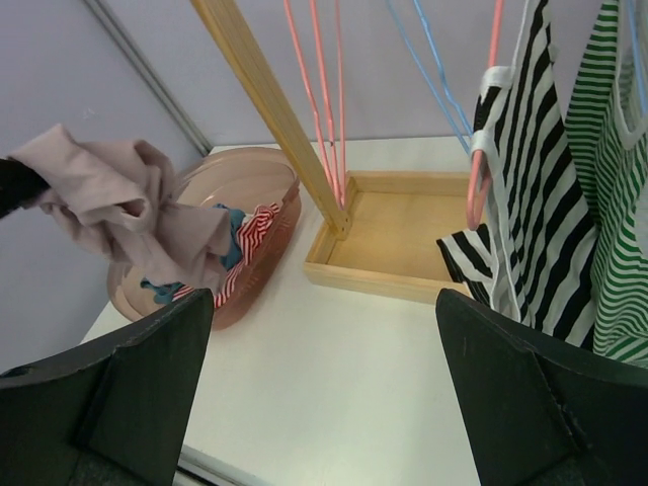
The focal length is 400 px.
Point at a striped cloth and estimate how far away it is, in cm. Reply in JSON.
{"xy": [250, 235], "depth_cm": 71.0}
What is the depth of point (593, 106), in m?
0.45
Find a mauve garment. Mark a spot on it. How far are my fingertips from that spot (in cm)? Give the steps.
Where the fingertips would meet: pixel (323, 299), depth ≈ 14.9 cm
Mauve garment: pixel (97, 179), depth ≈ 40.6 cm
Ahead = object depth − fingertip depth = 40.6 − 14.9 = 25.7 cm
Right of the fingertips ≈ -23.6 cm
Down from the fingertips ≈ -8.9 cm
Straight-line distance = √(ahead² + right² + down²) = √(25.7² + (-23.6)² + (-8.9)²) = 36.0 cm
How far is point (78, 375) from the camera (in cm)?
7.2
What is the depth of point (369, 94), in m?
0.81
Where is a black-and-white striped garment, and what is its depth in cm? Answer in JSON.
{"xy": [541, 225], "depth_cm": 42.4}
